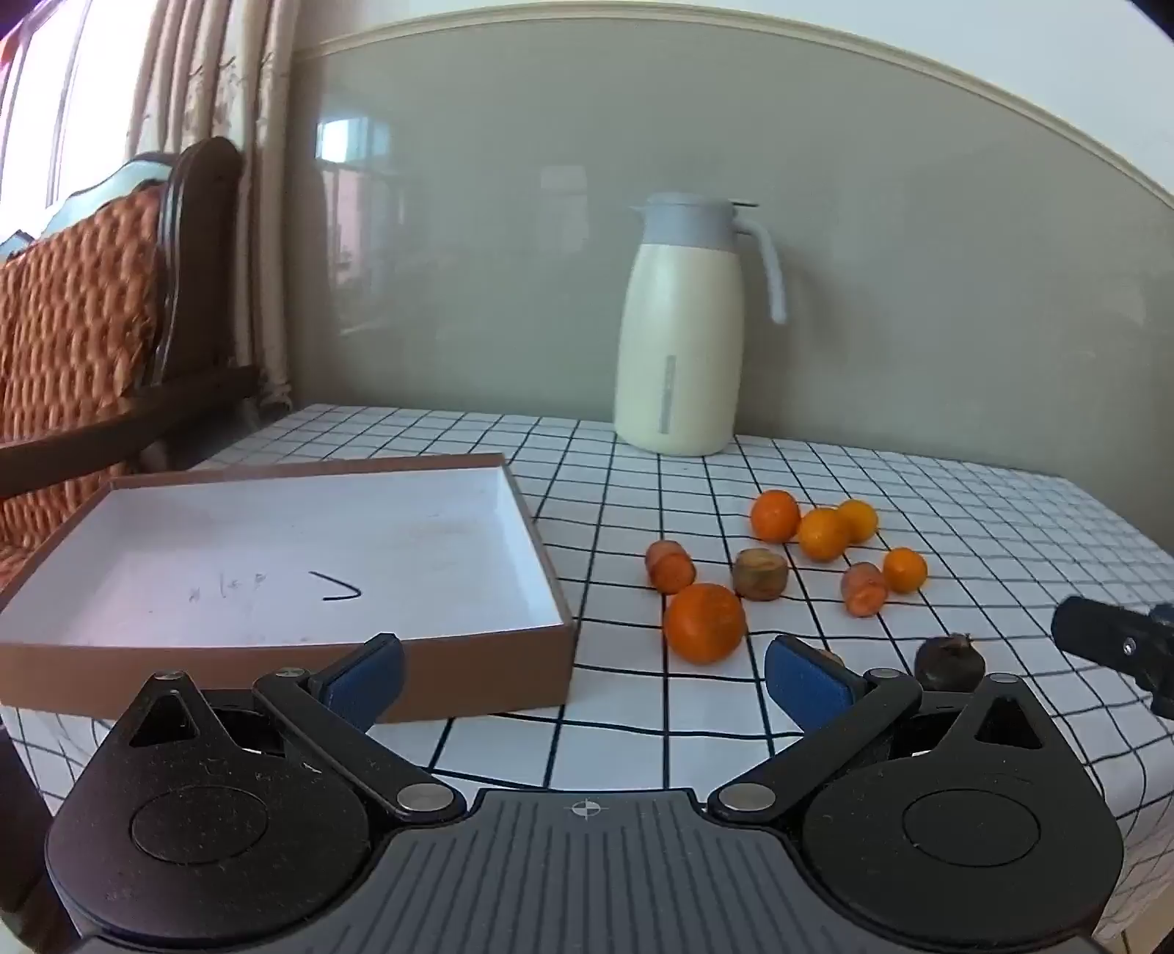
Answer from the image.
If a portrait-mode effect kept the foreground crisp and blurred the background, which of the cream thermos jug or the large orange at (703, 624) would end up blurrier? The cream thermos jug.
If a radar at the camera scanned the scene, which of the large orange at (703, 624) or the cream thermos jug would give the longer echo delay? The cream thermos jug.
